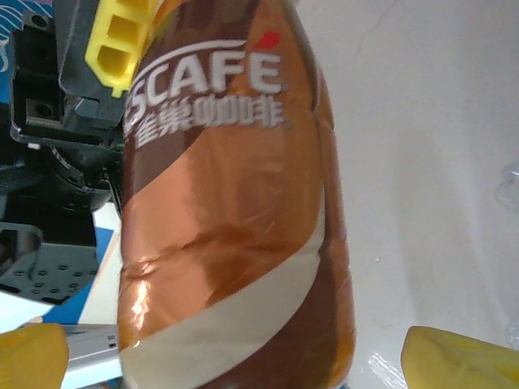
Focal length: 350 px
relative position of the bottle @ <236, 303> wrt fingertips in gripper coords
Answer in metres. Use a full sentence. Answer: Reaching the bottle @ <236, 303> means the fingers travel 0.000 meters to the right, 0.027 meters up and 0.017 meters back.
